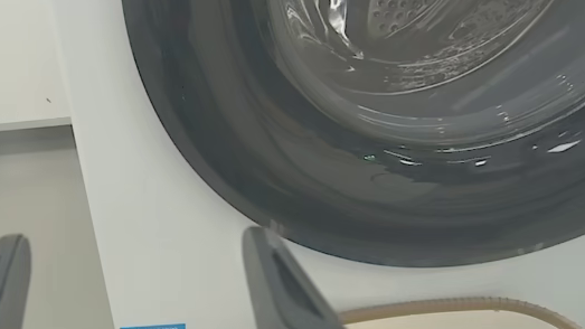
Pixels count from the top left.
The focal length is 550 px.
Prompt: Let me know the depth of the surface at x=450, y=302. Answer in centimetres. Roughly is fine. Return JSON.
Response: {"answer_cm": 58}

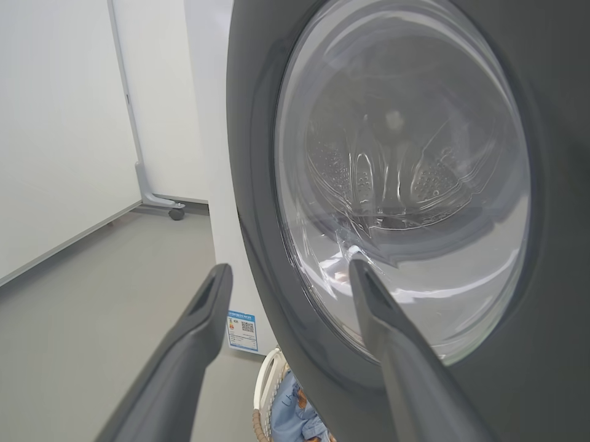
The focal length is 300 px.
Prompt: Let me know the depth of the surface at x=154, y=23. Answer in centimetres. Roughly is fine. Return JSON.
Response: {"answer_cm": 99}

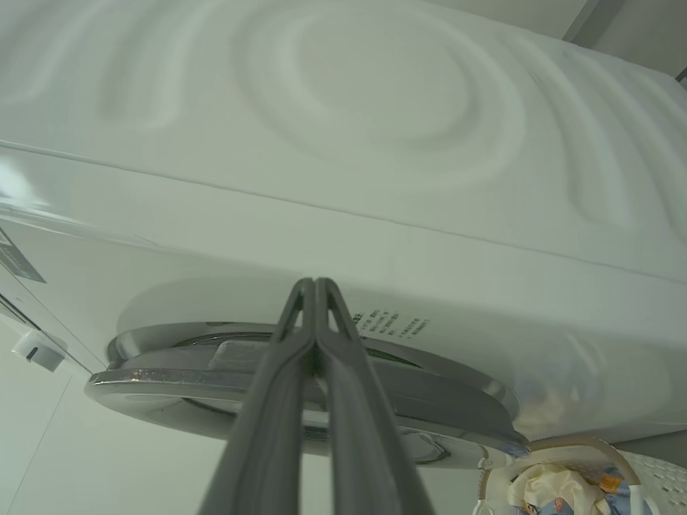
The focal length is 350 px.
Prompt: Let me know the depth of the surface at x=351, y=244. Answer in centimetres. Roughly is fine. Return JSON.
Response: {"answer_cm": 21}

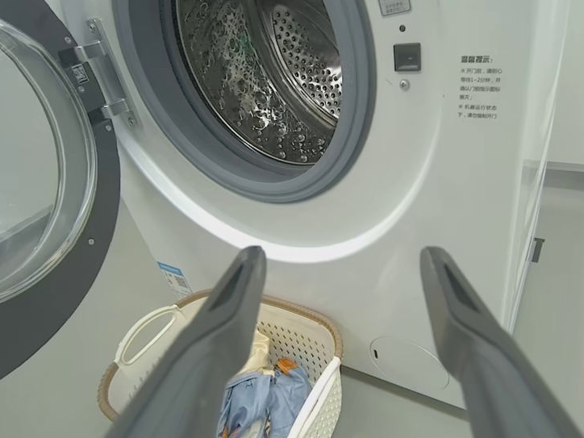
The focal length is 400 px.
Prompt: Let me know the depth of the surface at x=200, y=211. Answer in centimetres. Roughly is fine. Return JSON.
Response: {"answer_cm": 58}

